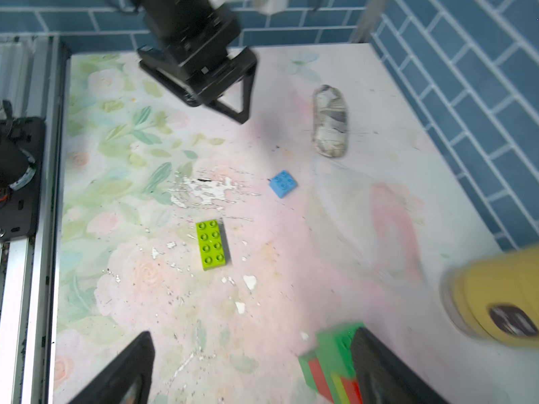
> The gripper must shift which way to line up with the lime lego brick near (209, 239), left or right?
left
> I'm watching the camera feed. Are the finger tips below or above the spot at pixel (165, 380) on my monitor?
above
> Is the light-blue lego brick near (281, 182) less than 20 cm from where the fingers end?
nope
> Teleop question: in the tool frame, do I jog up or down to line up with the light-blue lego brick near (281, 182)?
down
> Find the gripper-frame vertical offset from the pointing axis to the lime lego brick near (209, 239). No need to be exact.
10 cm down
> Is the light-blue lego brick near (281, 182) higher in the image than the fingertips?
yep
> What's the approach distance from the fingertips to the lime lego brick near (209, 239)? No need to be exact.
22 cm
